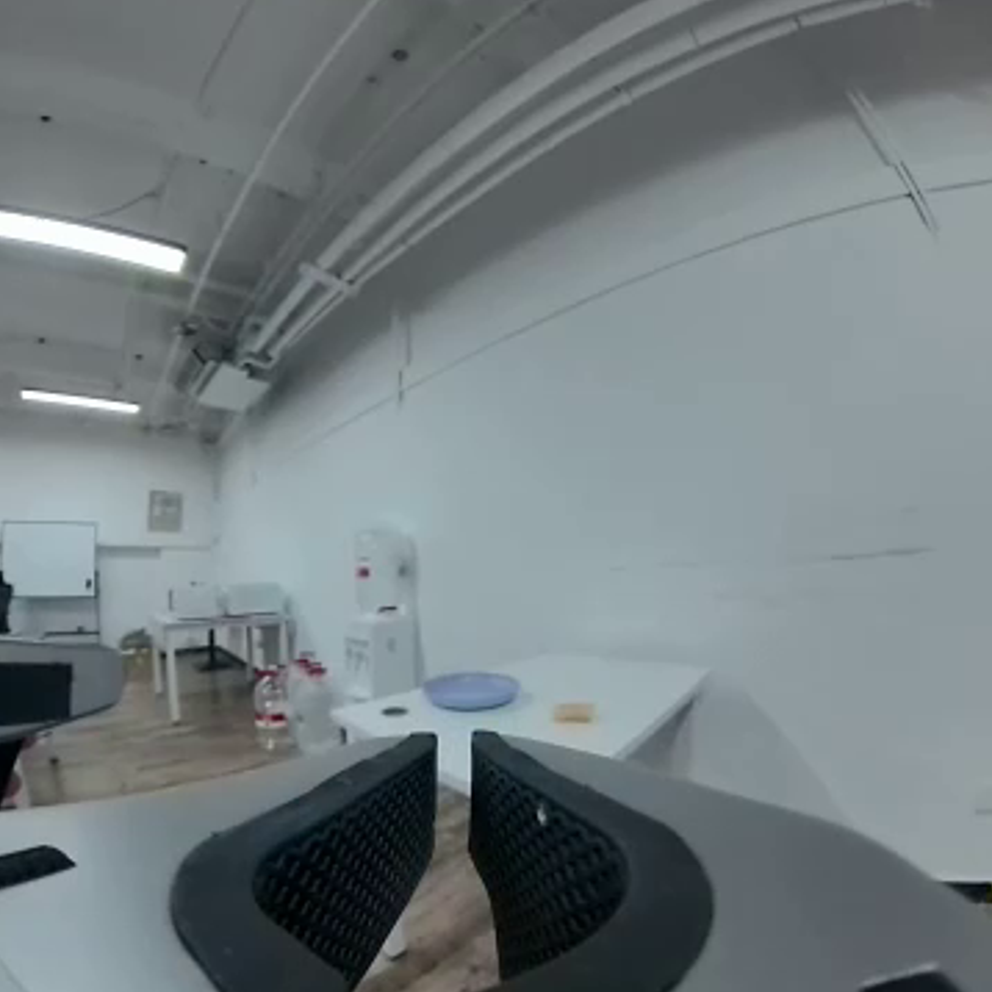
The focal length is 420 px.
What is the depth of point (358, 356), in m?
2.774
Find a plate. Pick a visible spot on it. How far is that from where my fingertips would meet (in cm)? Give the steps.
Where the fingertips would meet: at (427, 732), depth: about 10.7 cm
Plate: at (472, 691), depth: about 101.7 cm
Forward = object depth - fingertip depth = 101.7 - 10.7 = 91.0 cm
Right of the fingertips: about 5.5 cm
Down from the fingertips: about 34.0 cm
Total distance = sqrt(forward^2 + right^2 + down^2) = sqrt(91.0^2 + 5.5^2 + 34.0^2) = 97.3 cm
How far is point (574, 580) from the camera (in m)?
1.527
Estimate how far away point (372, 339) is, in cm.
265.3
